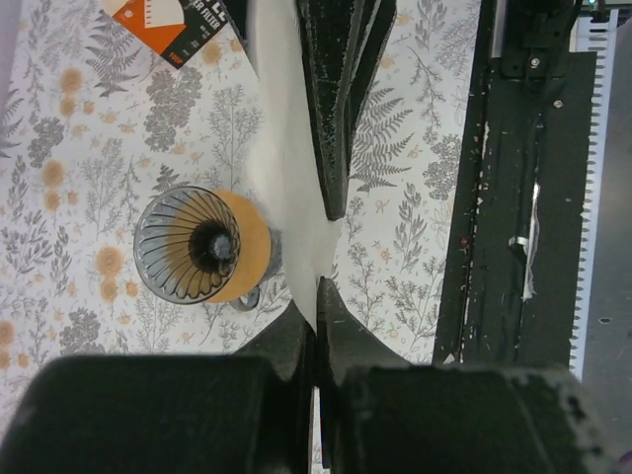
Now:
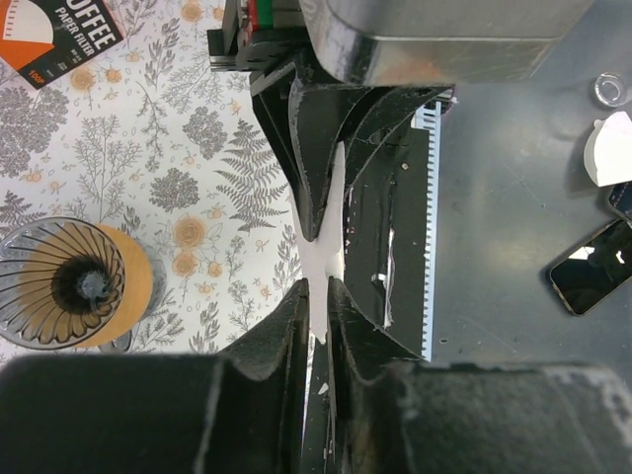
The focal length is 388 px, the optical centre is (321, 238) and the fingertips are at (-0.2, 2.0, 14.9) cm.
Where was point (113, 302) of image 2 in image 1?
[231, 264]
